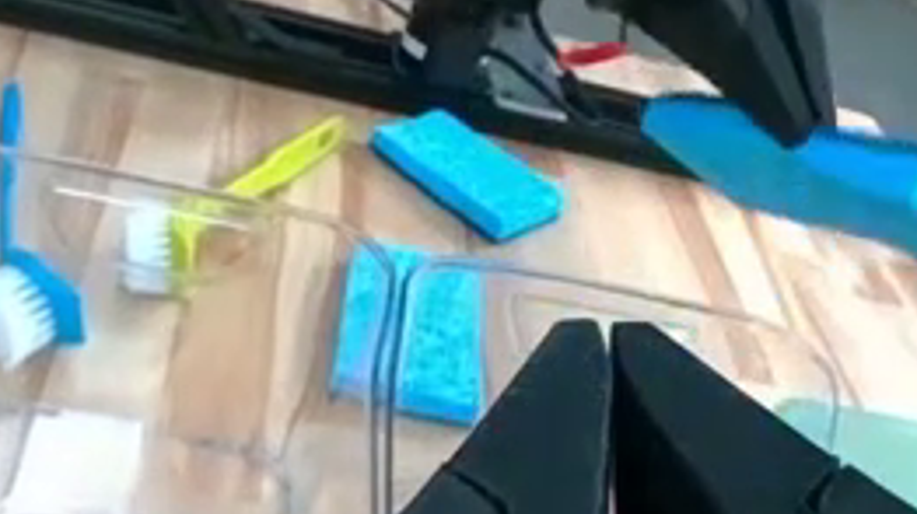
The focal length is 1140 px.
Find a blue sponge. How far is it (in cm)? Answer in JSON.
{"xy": [477, 180], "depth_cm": 65.3}
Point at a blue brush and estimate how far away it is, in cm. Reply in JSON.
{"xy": [866, 183], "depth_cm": 31.5}
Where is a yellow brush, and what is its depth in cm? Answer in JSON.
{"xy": [166, 250], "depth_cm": 50.6}
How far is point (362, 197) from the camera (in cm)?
63.0
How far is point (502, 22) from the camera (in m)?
0.752
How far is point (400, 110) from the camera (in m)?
0.722
